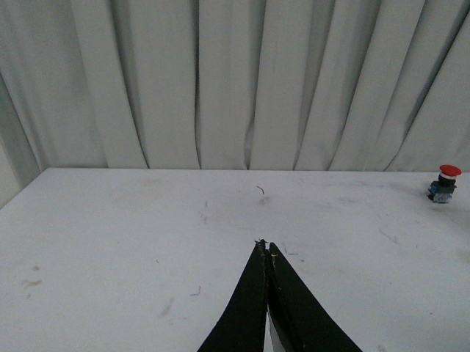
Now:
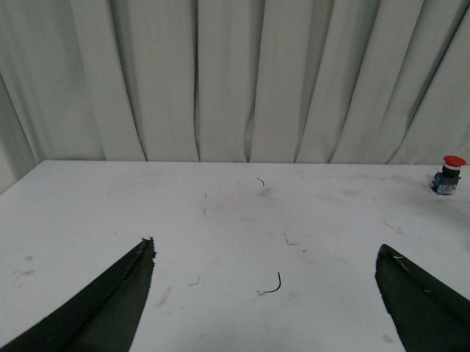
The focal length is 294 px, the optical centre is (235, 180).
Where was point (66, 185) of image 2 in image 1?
[70, 194]
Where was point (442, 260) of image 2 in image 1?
[436, 270]
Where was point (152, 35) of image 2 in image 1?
[153, 48]
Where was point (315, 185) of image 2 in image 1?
[314, 194]
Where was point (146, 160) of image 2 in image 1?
[148, 167]
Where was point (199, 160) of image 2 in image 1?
[200, 167]
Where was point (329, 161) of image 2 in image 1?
[328, 168]
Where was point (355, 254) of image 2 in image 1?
[351, 264]
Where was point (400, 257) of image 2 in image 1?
on the gripper
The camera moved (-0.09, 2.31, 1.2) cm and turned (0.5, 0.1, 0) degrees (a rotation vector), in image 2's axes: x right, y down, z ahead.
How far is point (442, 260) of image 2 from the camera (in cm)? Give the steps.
Match in image 1: (436, 270)
Lens distortion: small
With the camera's turn undone = (436, 270) rotated by (-0.5, -0.1, 0) degrees = (436, 273)
Disparity in y = 273 − 260 = 13 px
Pixels from centre = 273 − 180 = 93 px
Depth = (focal length × move down − pixels from centre × move ahead) ÷ disparity = (294 × 2.31 − 93 × 1.2) ÷ 13 = (679.14 − 111.6) ÷ 13 = 567.54 ÷ 13 = 43.7 cm
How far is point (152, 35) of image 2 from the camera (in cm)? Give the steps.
Match in image 1: (153, 48)
Lens distortion: small
With the camera's turn undone = (153, 48) rotated by (-0.5, -0.1, 0) degrees = (153, 51)
Disparity in y = 51 − 35 = 16 px
Pixels from centre = 51 − 180 = -129 px
Depth = (focal length × move down − pixels from centre × move ahead) ÷ disparity = (294 × 2.31 − (-129) × 1.2) ÷ 16 = (679.14 − (-154.8)) ÷ 16 = 833.94 ÷ 16 = 52.1 cm
